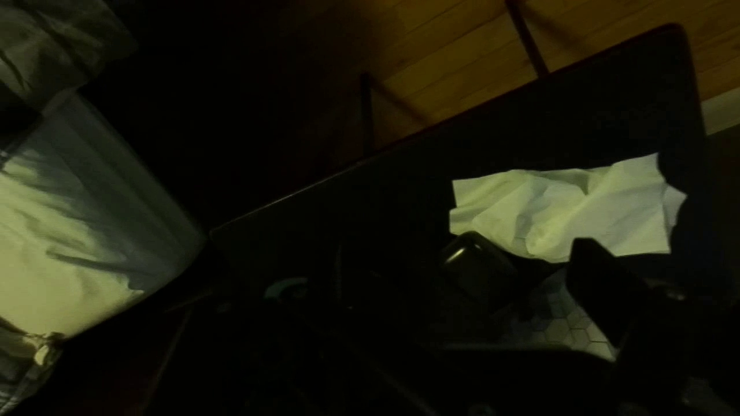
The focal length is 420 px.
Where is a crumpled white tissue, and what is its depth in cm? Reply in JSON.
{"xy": [560, 213], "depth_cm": 39.1}
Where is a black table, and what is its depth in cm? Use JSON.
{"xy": [347, 208], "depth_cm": 43.3}
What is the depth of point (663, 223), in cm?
38.2
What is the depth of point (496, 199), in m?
0.396
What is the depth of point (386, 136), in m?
1.178
